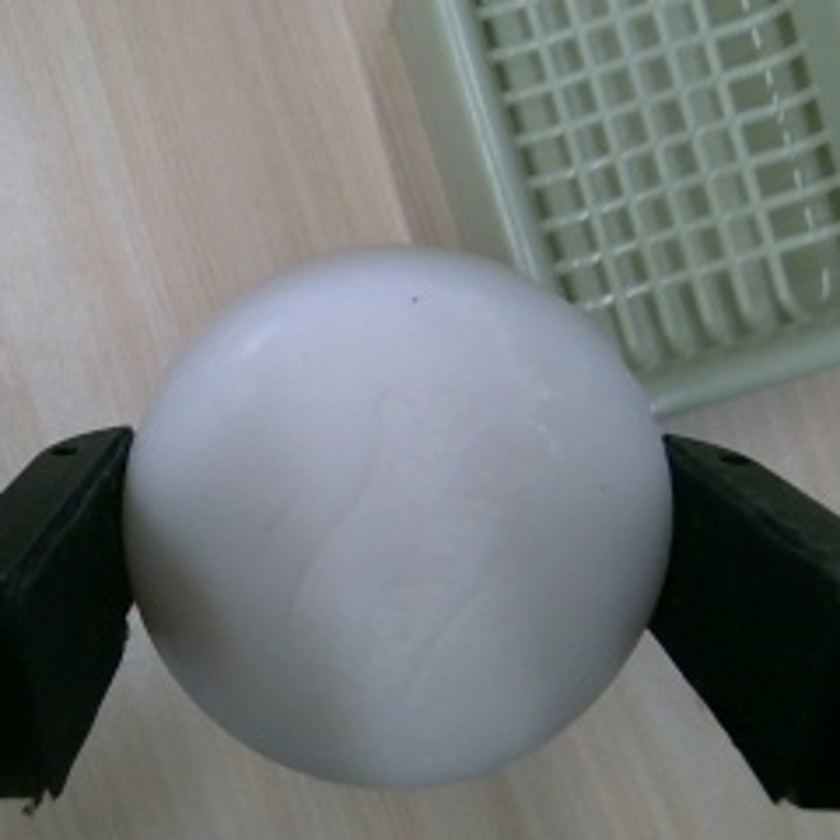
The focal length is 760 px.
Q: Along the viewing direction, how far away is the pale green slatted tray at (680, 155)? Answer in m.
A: 0.168 meters
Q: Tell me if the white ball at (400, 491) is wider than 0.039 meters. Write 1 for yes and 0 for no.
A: 1
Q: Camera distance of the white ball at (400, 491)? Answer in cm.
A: 7.7 centimeters
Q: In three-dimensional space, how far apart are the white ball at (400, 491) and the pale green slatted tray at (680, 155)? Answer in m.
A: 0.134 meters
